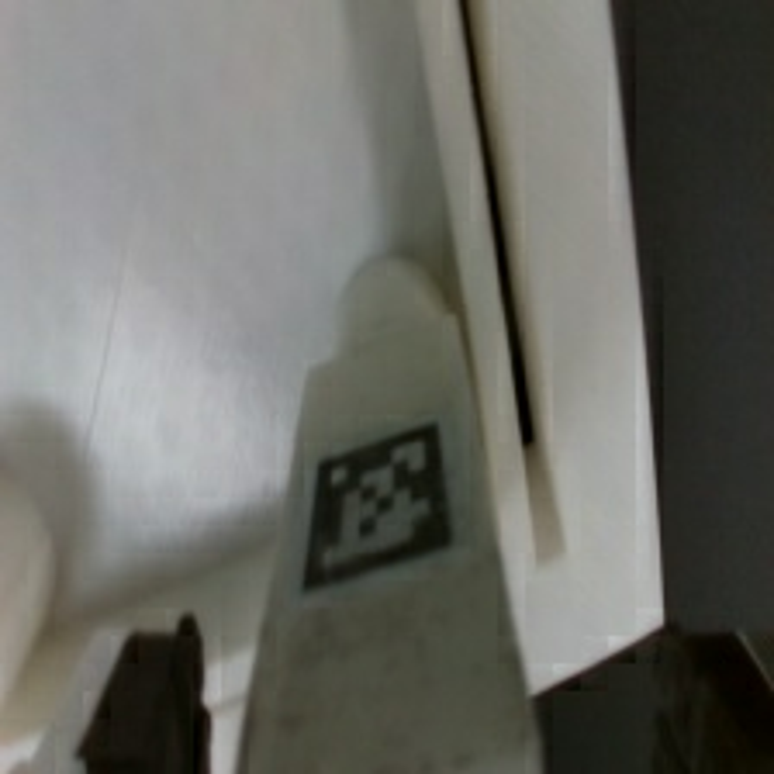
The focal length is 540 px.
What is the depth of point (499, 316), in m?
0.108
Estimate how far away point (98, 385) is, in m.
0.138
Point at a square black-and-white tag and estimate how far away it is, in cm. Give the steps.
Location: (381, 502)
Edge pixels: (312, 525), (444, 484)
Size in pixels = √((444 - 312)² + (525 - 484)²) = 138 px
True size ≈ 1.9 cm
Distance from the camera = focal length · true size / size in pixels = 540 · 1.9 / 138 = 7.4 cm
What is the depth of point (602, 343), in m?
0.109
